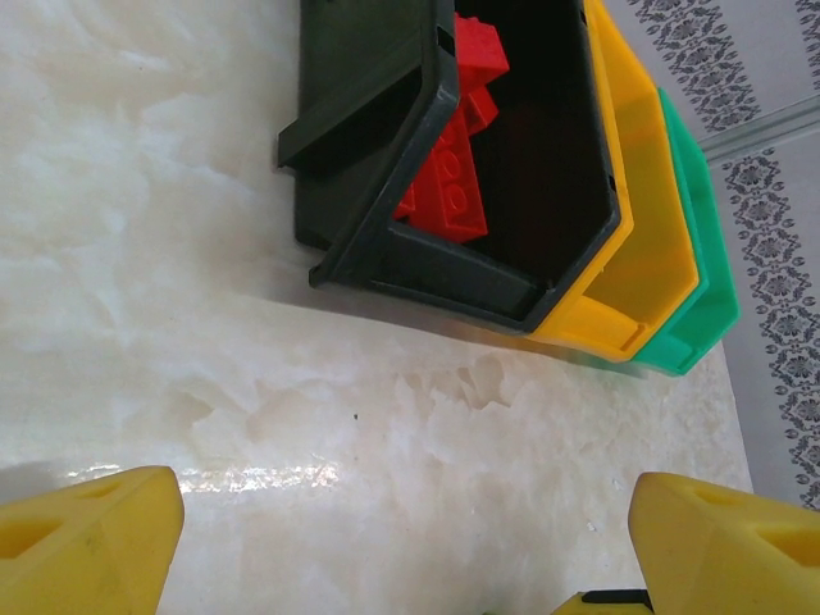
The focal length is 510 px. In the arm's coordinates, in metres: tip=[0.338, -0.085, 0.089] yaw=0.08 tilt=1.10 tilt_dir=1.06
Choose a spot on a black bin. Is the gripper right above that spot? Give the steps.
Black bin: at (359, 141)
Where the gripper would land: (207, 498)
Offset right in the picture: about 0.010 m
Offset up in the picture: about 0.106 m
Picture right, in the arm's axes = (cos(yaw), sin(yaw)) = (cos(0.08), sin(0.08)) = (0.997, 0.080)
Picture up, in the arm's axes = (-sin(yaw), cos(yaw)) = (-0.080, 0.997)
Move = offset right * picture right + offset up * picture up = 0.010 * (0.997, 0.080) + 0.106 * (-0.080, 0.997) = (0.001, 0.106) m
New position = tip + move = (0.338, -0.085) + (0.001, 0.106) = (0.339, 0.021) m
Distance to move = sqrt(0.001^2 + 0.106^2) = 0.106 m
Lined up (within 0.02 m)? 0.106 >= 0.02, so no
